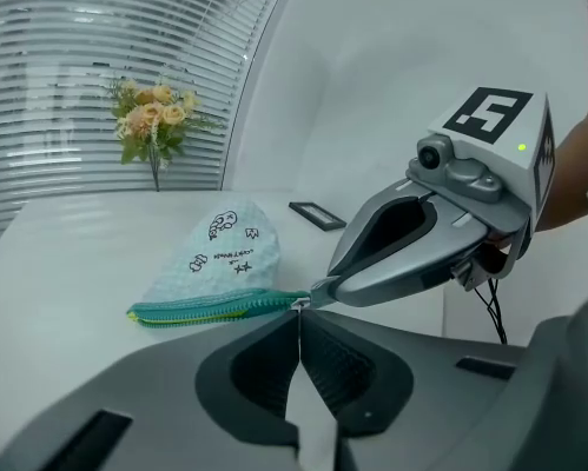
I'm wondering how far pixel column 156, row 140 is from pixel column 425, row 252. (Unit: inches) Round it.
15 in

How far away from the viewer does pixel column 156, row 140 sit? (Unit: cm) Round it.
It's roughly 24 cm from the lens.

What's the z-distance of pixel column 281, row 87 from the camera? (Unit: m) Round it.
Close to 0.45 m.

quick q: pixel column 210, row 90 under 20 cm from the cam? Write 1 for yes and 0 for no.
0

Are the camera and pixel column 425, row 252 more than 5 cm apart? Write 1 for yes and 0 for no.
1

